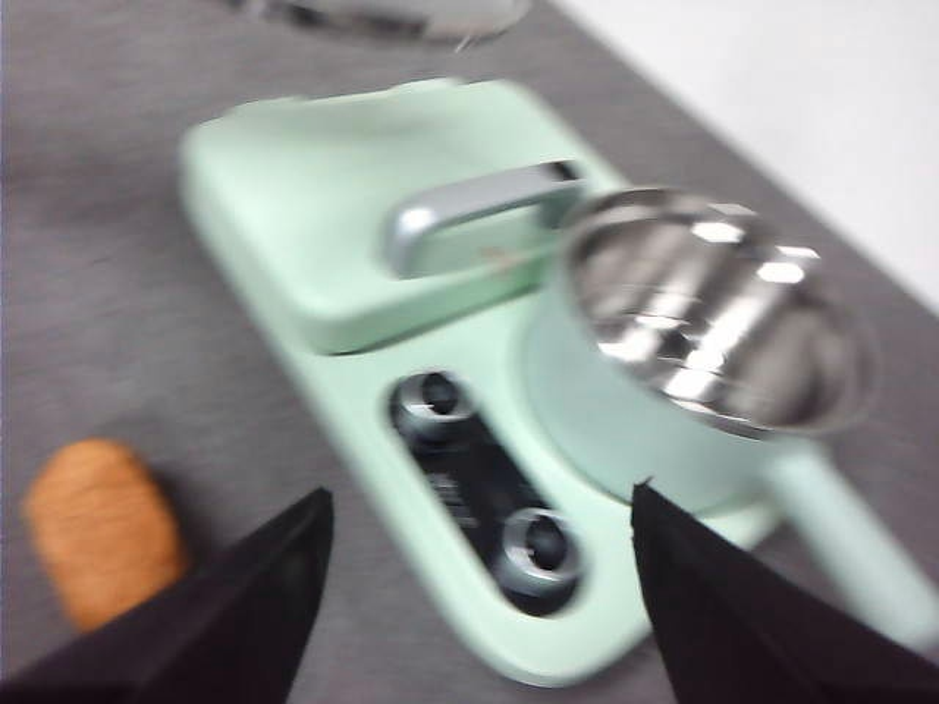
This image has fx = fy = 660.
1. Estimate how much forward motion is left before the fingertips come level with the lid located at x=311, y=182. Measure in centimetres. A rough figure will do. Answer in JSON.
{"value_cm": 28}
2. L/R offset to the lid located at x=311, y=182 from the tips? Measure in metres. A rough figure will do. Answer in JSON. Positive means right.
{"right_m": -0.10}
